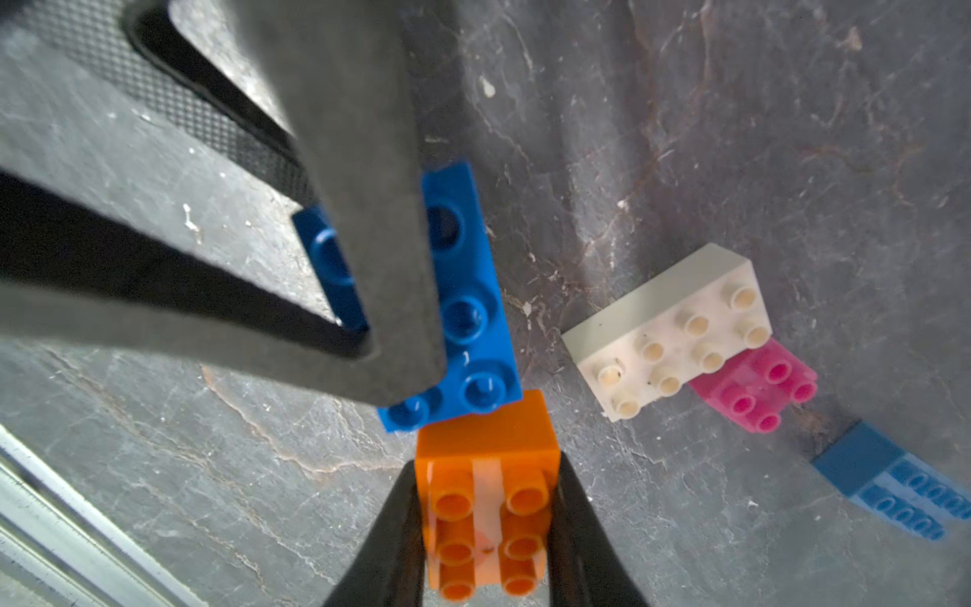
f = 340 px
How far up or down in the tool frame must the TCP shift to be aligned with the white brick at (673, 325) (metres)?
up 0.026 m

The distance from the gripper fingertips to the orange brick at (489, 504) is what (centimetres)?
about 1.0 cm

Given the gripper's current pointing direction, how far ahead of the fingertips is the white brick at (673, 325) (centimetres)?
about 3.9 cm

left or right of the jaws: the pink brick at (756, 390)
right

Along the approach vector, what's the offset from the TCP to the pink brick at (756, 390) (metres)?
about 0.041 m

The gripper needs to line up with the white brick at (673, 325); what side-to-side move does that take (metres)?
right 0.067 m

